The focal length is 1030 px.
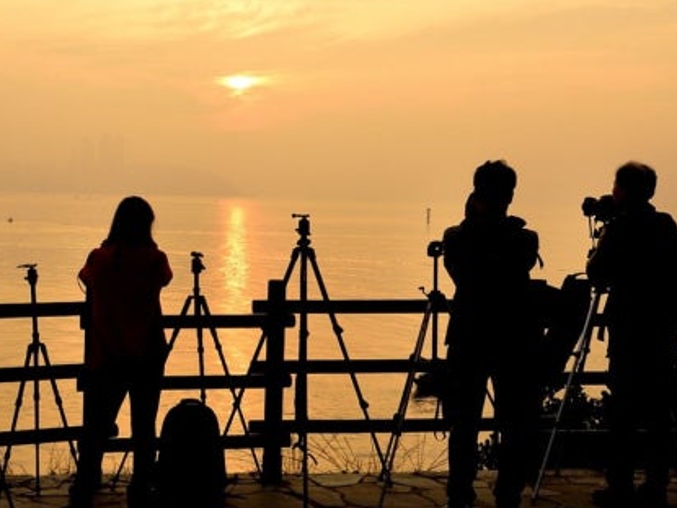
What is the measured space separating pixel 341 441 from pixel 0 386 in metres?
25.7

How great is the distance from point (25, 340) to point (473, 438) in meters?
52.2

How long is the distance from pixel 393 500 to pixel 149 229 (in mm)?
2756

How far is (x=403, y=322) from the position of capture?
230 ft

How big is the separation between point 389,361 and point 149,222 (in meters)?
2.71

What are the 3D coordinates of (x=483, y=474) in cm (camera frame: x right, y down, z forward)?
(119, 181, 863)

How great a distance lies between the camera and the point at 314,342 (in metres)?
62.0

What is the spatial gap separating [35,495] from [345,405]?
34.8 metres

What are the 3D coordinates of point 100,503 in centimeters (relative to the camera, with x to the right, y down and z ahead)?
(-169, 177, 720)

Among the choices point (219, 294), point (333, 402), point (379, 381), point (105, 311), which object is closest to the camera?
point (105, 311)

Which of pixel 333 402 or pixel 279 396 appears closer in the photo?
pixel 279 396

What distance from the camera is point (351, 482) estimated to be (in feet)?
26.6

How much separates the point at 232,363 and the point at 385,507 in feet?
154

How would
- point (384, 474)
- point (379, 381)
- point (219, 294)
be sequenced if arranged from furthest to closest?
point (219, 294) → point (379, 381) → point (384, 474)

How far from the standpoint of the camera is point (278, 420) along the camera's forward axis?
25.9 feet

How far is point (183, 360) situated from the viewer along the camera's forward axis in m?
54.0

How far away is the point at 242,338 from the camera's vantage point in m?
63.7

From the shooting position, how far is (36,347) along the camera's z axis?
715 centimetres

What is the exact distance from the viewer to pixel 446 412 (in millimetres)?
7343

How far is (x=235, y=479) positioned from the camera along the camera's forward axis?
26.4 ft

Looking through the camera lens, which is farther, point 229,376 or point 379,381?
point 379,381

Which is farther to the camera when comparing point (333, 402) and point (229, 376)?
point (333, 402)

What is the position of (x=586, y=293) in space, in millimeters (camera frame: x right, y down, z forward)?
(1738, 278, 7477)
